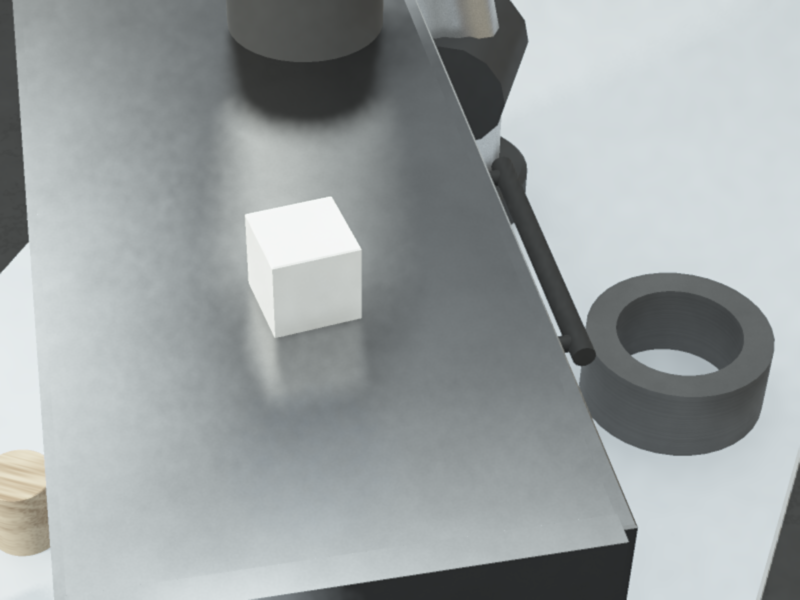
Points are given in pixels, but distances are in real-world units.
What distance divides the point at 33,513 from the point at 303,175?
0.294 meters

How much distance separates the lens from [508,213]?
1.146m

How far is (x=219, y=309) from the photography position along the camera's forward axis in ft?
2.163

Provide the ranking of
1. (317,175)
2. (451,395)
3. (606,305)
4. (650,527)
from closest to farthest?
1. (451,395)
2. (317,175)
3. (650,527)
4. (606,305)

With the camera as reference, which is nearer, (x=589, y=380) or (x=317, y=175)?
(x=317, y=175)

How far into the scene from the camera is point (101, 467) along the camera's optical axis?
23.37 inches

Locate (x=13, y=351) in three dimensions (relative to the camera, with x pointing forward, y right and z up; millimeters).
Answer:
(1057, -241, -32)

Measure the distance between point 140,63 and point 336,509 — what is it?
29.7 centimetres

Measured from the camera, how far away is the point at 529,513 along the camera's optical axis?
1.904ft

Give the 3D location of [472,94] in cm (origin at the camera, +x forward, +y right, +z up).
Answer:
(107.4, 4.6, 13.0)

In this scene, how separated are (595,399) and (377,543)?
1.502 ft

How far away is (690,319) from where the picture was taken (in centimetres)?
104.9

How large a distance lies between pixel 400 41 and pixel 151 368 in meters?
0.250

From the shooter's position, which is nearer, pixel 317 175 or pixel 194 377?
pixel 194 377

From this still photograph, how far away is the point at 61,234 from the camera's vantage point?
0.694 metres

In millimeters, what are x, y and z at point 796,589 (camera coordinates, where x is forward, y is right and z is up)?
(2022, 474, -346)

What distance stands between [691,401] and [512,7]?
0.304 metres

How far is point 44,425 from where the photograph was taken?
609mm

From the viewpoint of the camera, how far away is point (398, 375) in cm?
63.2

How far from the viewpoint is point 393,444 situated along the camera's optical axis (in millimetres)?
605

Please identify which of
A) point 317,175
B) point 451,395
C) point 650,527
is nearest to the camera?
point 451,395

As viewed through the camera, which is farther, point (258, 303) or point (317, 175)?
point (317, 175)

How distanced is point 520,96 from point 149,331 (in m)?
0.684
